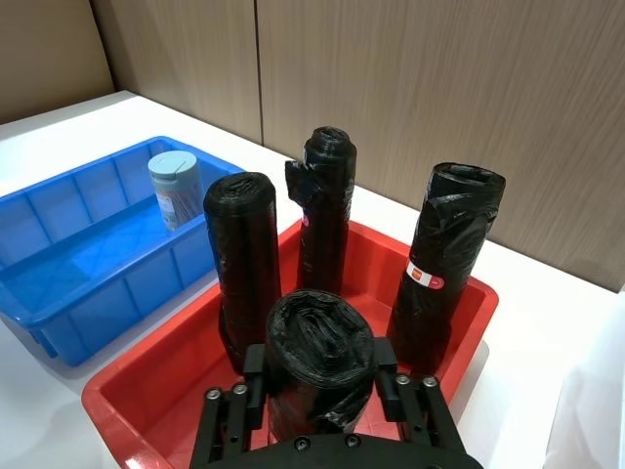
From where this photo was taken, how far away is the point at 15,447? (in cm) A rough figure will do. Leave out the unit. 26
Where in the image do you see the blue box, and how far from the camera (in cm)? 59,269, 38 cm
